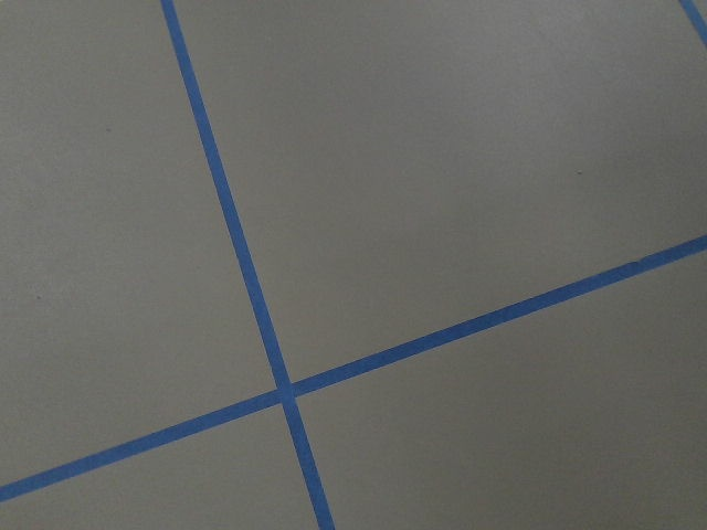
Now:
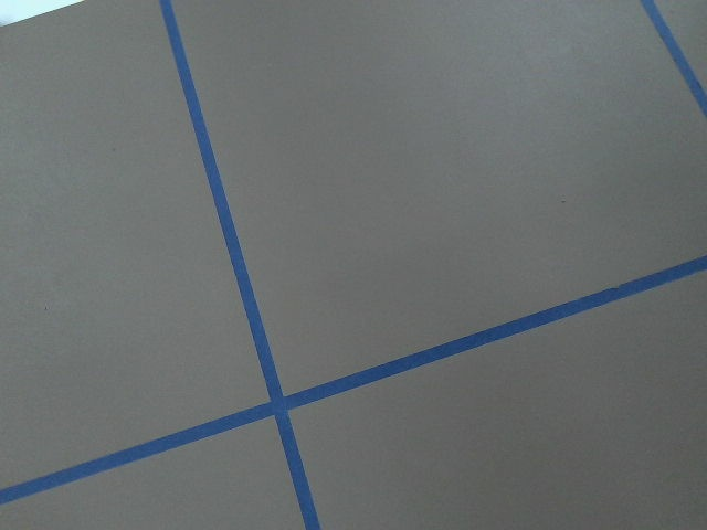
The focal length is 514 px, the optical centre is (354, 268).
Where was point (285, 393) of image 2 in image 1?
[292, 380]
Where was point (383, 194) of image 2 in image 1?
[391, 170]
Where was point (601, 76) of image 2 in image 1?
[616, 42]
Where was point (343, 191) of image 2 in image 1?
[347, 168]
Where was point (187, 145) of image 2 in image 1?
[183, 123]
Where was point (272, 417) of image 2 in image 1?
[279, 406]
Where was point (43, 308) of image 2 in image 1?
[36, 297]
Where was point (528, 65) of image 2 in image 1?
[539, 32]
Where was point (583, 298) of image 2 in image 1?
[604, 273]
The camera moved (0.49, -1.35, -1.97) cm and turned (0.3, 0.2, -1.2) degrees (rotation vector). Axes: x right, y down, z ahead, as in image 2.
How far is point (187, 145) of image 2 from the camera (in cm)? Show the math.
In image 1: (183, 123)
Lens distortion: small
Corrected for the turn = (183, 123) rotated by (-0.3, -0.2, 1.2) degrees = (184, 122)
Disparity in y = 122 − 145 = -23 px
Pixels from centre = 122 − 268 = -146 px
Depth = (focal length × move down − pixels from centre × move ahead) ÷ disparity = (514 × (-1.35) − (-146) × (-1.97)) ÷ (-23) = (-693.9 − 287.62) ÷ (-23) = -981.52 ÷ (-23) = 42.7 cm
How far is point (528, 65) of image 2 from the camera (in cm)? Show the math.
In image 1: (539, 32)
Lens distortion: small
Corrected for the turn = (539, 32) rotated by (-0.3, -0.2, 1.2) degrees = (541, 39)
Disparity in y = 39 − 65 = -26 px
Pixels from centre = 39 − 268 = -229 px
Depth = (focal length × move down − pixels from centre × move ahead) ÷ disparity = (514 × (-1.35) − (-229) × (-1.97)) ÷ (-26) = (-693.9 − 451.13) ÷ (-26) = -1145.03 ÷ (-26) = 44.0 cm
